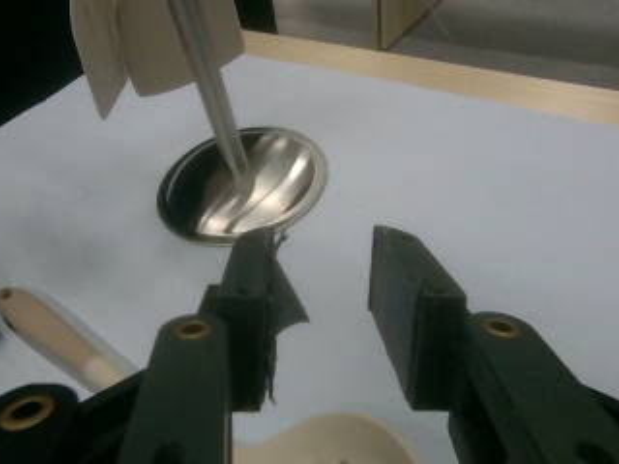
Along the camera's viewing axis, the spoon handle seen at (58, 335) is 26 cm out.
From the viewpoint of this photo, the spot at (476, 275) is 27 cm away.
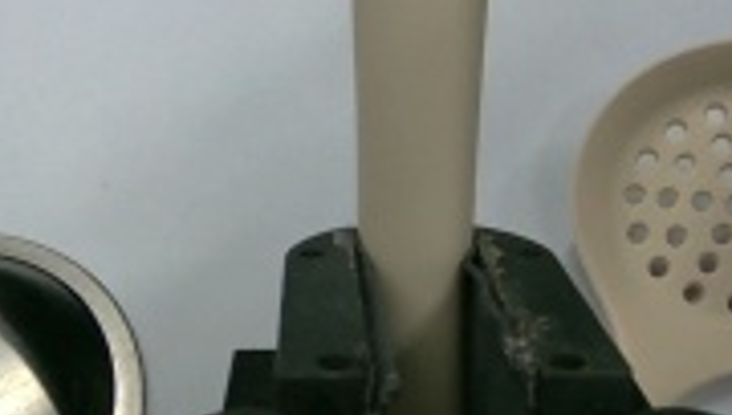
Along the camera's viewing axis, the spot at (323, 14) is 39 cm out.
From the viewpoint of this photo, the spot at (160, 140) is 33 cm away.
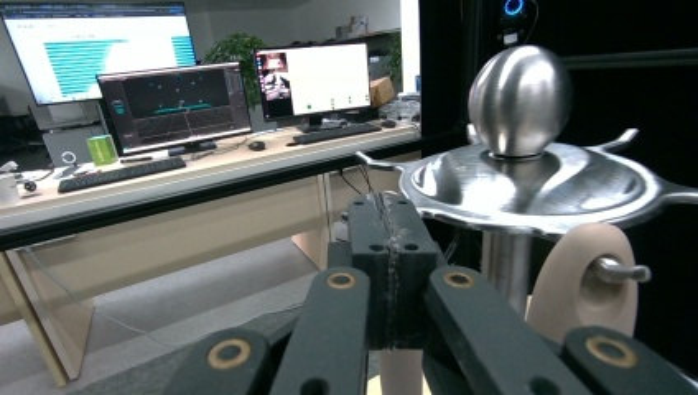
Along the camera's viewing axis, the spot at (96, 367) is 136 cm out.
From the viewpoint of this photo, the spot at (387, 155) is 123 cm away.
